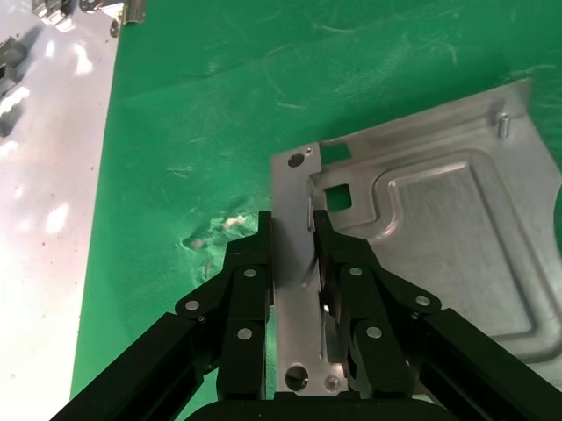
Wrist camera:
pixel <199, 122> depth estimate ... 23.7 centimeters
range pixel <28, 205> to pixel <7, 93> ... 20.6 centimeters
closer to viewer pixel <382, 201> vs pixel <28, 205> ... Pixel <382, 201>
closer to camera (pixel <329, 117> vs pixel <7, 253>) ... Pixel <329, 117>
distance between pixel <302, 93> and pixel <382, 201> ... 7.8 centimeters
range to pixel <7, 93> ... 53.7 centimeters
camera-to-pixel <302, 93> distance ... 21.4 centimeters
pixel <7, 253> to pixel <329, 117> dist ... 44.5 centimeters
